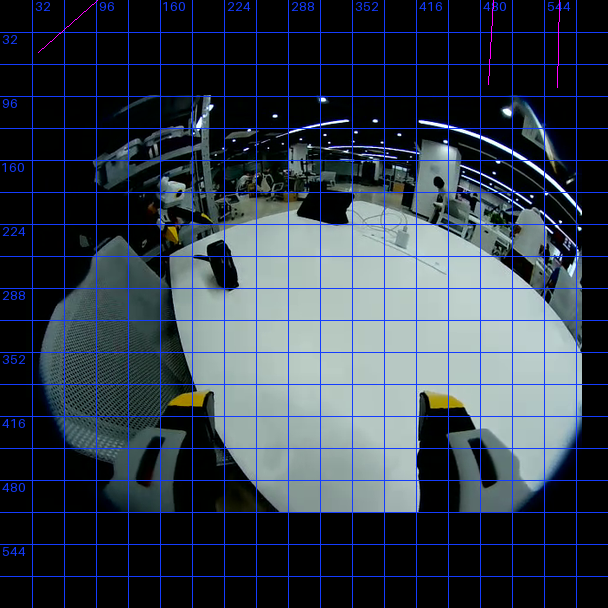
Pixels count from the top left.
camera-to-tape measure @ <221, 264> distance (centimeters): 33.1
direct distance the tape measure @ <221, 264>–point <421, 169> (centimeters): 548.0
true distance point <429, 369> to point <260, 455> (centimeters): 24.7
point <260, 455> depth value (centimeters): 14.7
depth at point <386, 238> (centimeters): 55.4
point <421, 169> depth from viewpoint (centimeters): 312.1
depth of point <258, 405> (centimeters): 19.1
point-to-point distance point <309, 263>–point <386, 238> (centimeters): 31.7
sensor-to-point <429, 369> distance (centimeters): 21.9
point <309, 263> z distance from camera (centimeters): 42.2
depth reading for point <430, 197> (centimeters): 341.8
